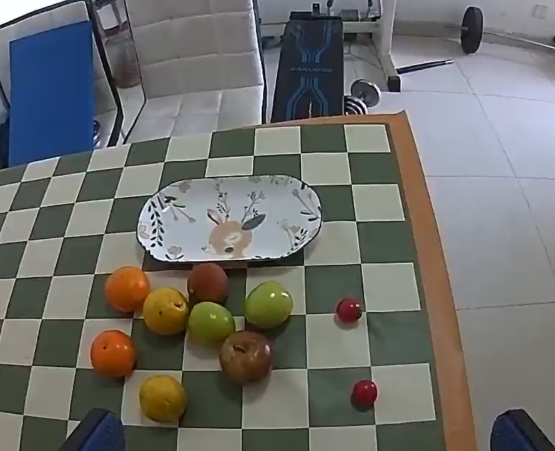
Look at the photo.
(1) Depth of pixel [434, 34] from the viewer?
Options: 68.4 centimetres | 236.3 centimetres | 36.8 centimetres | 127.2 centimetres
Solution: 236.3 centimetres
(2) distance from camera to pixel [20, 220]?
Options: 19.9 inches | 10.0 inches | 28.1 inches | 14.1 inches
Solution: 28.1 inches
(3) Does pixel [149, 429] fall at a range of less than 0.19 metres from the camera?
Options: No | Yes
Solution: No
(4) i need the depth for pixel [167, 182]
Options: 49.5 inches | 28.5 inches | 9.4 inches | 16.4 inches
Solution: 28.5 inches
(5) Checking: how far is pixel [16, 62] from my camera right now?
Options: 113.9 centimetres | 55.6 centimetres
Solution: 113.9 centimetres
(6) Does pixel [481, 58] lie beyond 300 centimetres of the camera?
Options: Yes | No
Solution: No
